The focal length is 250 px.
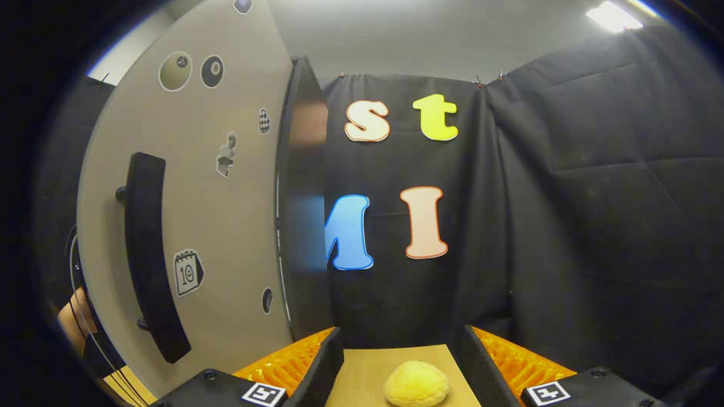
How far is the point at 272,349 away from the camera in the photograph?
0.923ft

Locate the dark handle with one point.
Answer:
[147, 255]

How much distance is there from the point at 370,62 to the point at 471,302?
52.08 inches

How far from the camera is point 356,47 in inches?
44.19

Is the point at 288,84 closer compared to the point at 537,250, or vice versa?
the point at 288,84

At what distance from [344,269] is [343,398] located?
0.474 metres

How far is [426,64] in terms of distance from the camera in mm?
1045

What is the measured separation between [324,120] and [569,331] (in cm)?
110.4

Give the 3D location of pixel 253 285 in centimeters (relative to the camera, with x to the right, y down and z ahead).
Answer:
(-14.8, 11.6, 28.8)

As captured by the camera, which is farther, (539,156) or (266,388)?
(539,156)

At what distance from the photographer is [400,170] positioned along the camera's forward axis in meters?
0.885

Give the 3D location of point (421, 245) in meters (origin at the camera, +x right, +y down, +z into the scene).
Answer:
(0.205, 0.165, 0.826)

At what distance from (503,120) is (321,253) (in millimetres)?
897

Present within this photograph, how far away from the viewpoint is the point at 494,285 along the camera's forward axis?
0.748 m

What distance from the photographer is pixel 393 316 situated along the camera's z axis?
0.786 metres

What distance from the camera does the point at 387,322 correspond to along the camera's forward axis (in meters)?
0.783

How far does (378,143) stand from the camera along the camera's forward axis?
910 mm

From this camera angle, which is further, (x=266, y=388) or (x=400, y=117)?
(x=400, y=117)
